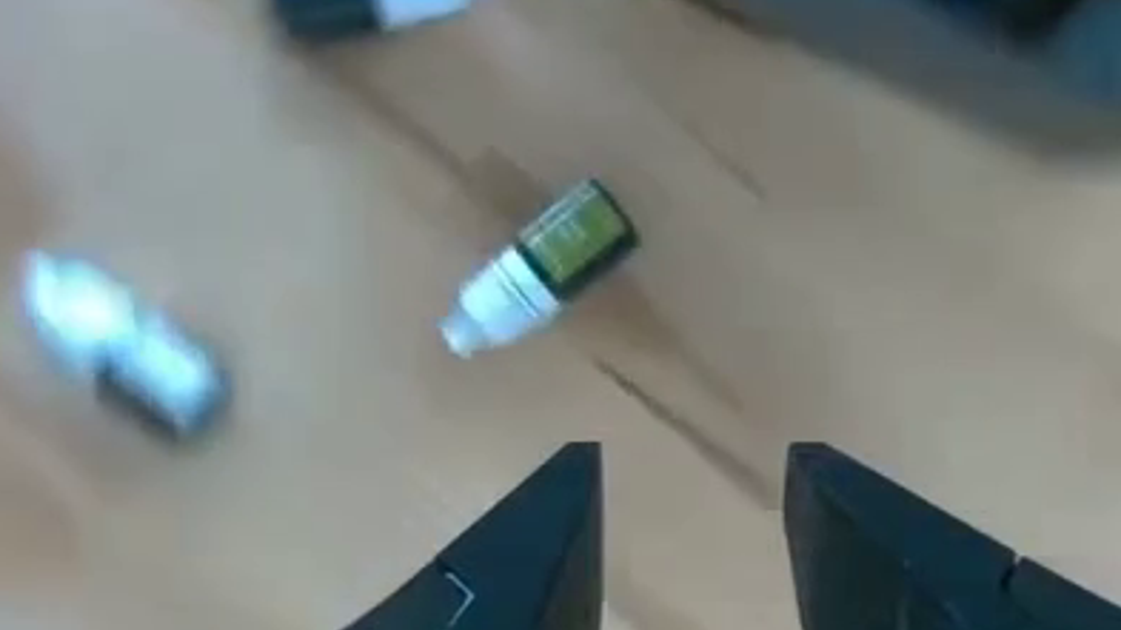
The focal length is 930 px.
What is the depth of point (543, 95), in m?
0.203
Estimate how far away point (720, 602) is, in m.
0.210
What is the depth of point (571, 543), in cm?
7.8
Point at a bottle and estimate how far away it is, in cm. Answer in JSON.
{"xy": [577, 240], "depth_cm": 19.9}
